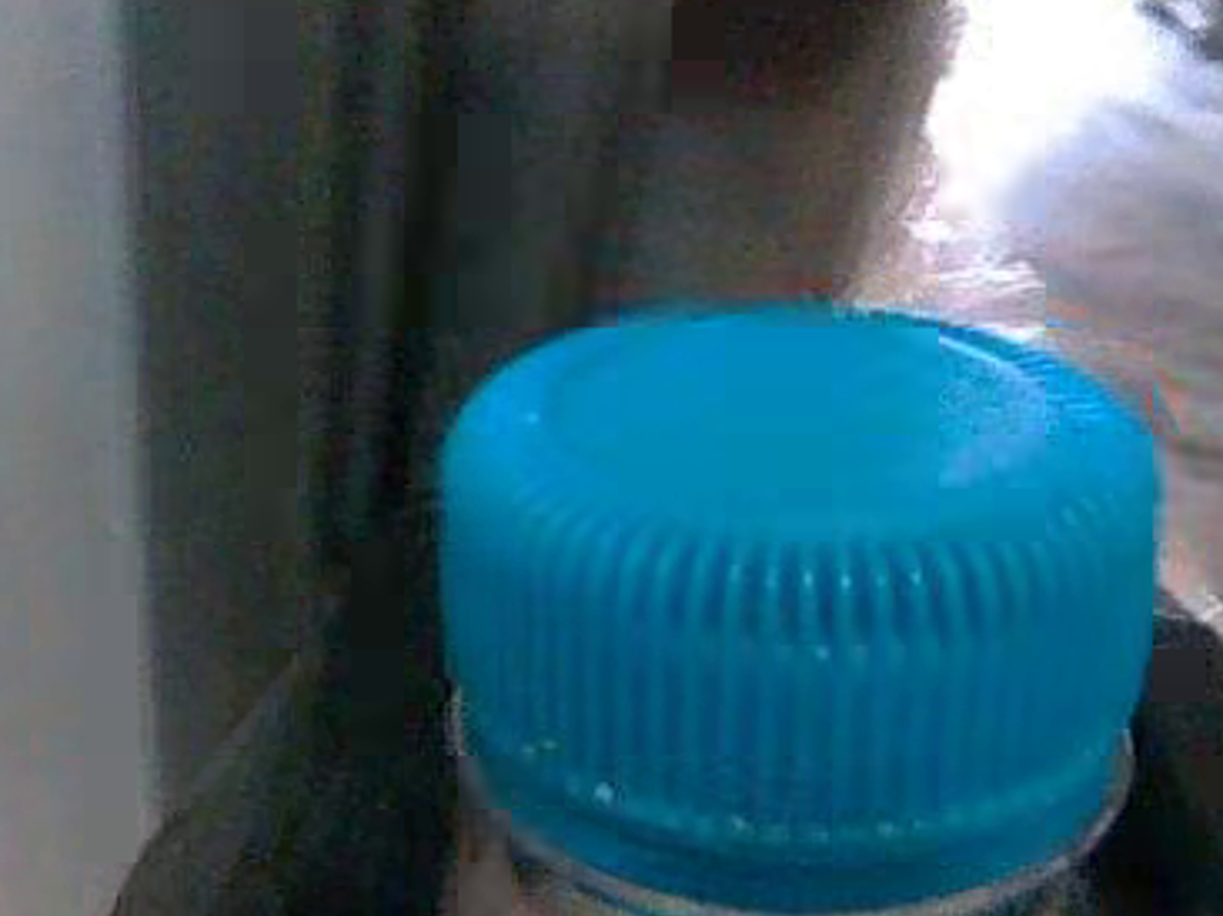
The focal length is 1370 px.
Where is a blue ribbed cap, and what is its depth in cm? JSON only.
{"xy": [800, 573], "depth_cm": 5.4}
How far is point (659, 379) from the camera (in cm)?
6.9
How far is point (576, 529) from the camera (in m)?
0.057
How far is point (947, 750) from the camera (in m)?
0.056
